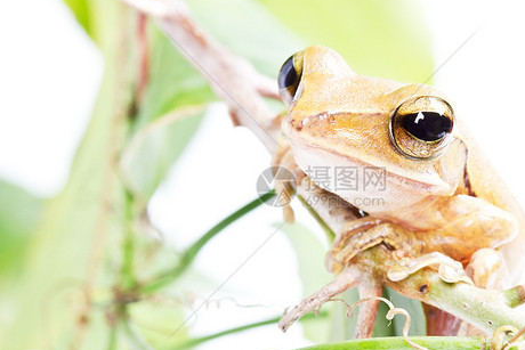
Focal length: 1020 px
<question>To grasp the tree frog, what opening width is needed?</question>
<answer>1.0 inches.</answer>
<question>For this image, determine the depth of the tree frog.</question>
<answer>4.8 inches.</answer>
